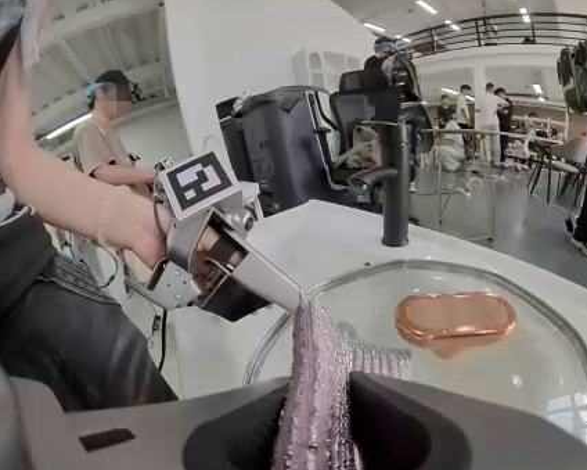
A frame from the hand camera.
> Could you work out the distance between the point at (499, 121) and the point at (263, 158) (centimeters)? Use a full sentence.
The point at (263, 158) lies at a distance from the point at (499, 121) of about 395.6 centimeters.
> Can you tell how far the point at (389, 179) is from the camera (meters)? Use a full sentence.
Seen from the camera, the point at (389, 179) lies at a depth of 0.268 meters.
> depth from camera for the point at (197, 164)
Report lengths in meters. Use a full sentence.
Seen from the camera, the point at (197, 164) lies at a depth of 0.194 meters.
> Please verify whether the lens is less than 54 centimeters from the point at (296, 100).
No.
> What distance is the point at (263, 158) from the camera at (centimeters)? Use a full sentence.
Relative to the camera, the point at (263, 158) sits at a depth of 153.3 centimeters.
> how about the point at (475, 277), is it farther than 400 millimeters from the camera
No.
